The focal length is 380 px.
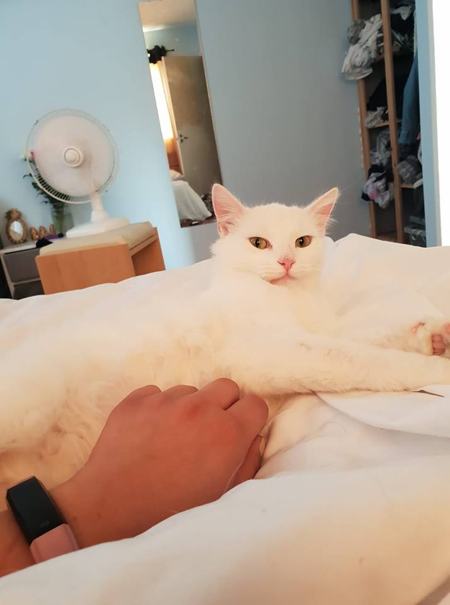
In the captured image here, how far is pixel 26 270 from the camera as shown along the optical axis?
3363 mm

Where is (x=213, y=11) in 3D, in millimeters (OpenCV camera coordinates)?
(-95, -2514, 3305)

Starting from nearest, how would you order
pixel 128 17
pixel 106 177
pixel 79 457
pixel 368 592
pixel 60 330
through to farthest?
1. pixel 368 592
2. pixel 79 457
3. pixel 60 330
4. pixel 106 177
5. pixel 128 17

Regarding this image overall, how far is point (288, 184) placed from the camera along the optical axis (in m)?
3.77

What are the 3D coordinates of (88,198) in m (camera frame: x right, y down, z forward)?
(-1.14, -0.87, 3.20)

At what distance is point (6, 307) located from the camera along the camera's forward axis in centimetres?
125

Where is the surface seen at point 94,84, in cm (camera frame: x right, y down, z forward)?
(-116, -195, 342)

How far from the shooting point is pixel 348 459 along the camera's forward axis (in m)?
0.46

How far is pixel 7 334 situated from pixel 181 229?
9.63 ft

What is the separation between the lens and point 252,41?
3.40 meters

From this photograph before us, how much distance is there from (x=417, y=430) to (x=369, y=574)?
0.63 feet

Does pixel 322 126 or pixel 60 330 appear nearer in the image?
pixel 60 330

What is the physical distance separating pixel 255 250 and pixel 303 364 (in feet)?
1.34

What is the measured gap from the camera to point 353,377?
23.7 inches

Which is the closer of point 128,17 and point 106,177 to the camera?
point 106,177

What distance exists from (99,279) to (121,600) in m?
2.04

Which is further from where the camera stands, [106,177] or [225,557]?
[106,177]

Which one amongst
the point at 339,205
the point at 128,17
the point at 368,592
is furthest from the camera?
the point at 339,205

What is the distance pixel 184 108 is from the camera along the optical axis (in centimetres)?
348

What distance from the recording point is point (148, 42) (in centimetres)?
333

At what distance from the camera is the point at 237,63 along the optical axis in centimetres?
343

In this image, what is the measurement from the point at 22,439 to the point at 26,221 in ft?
11.8

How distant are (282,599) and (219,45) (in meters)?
3.96
